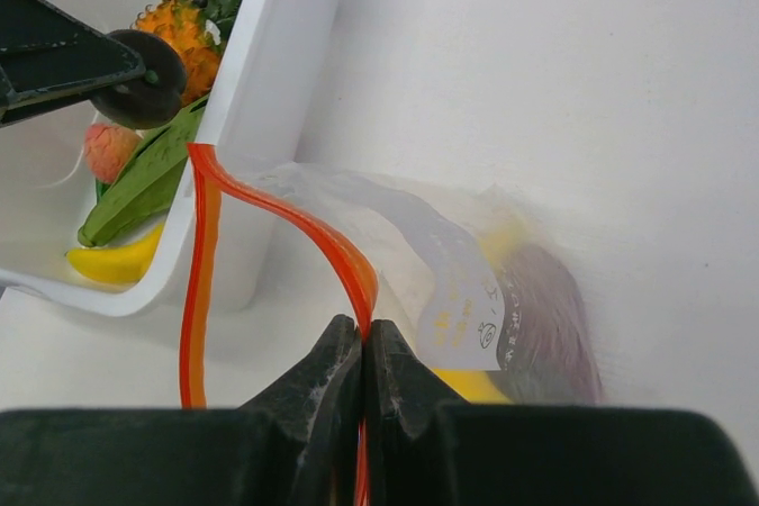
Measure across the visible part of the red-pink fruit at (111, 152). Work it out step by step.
Real span ≈ 5.1 cm
Edge pixels: (85, 137), (127, 162)
Span in the image = √((127 − 85)² + (162 − 137)²) = 49 px
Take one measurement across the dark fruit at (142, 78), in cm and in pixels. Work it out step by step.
Real span ≈ 6.0 cm
Edge pixels: (129, 128), (154, 35)
Span in the image = √((154 − 129)² + (128 − 35)²) = 96 px
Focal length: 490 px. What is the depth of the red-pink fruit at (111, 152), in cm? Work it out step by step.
Distance = focal length × real span ÷ span in the image = 490 × 5.1 ÷ 49 = 51.0 cm
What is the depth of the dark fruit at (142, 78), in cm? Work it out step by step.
Distance = focal length × real span ÷ span in the image = 490 × 6.0 ÷ 96 = 30.6 cm
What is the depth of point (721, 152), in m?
0.35
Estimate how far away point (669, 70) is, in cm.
38.1
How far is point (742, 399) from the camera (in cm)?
30.9
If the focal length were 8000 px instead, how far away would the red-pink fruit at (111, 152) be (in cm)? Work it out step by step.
Distance = focal length × real span ÷ span in the image = 8000 × 5.1 ÷ 49 = 832.7 cm
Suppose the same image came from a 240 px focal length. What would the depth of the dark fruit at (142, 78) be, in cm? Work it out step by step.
Distance = focal length × real span ÷ span in the image = 240 × 6.0 ÷ 96 = 15.0 cm
